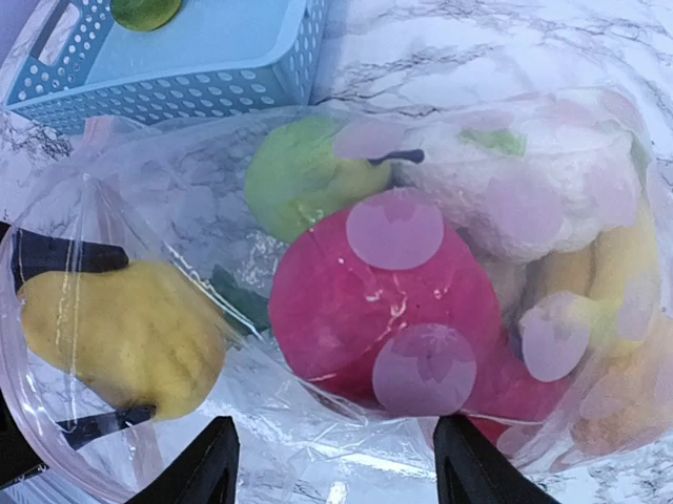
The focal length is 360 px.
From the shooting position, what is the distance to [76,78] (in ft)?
0.964

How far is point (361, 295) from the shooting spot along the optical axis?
0.292 feet

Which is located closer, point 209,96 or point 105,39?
point 209,96

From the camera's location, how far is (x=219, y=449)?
0.077 metres

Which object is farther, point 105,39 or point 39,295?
point 105,39

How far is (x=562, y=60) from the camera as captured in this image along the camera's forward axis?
21.6 cm

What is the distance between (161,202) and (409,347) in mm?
236

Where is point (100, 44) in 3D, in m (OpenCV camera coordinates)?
(-0.260, -0.234, 0.311)

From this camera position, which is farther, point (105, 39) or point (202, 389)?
point (105, 39)

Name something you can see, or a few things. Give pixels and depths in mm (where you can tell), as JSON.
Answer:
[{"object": "light blue basket", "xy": [210, 53], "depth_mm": 274}, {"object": "yellow lemon", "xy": [127, 331], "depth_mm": 109}, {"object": "yellow bananas", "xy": [620, 263]}, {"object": "white cauliflower", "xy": [526, 190]}]

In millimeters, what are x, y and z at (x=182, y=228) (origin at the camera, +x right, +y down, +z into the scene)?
(-107, -15, 251)

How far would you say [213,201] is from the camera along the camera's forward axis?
0.817ft

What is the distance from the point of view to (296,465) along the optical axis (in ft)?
0.678

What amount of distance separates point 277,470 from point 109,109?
0.290 metres

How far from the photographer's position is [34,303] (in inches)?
3.48

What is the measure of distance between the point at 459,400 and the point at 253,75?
0.589ft

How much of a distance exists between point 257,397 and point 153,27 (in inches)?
13.80

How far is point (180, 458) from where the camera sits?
6.8 centimetres
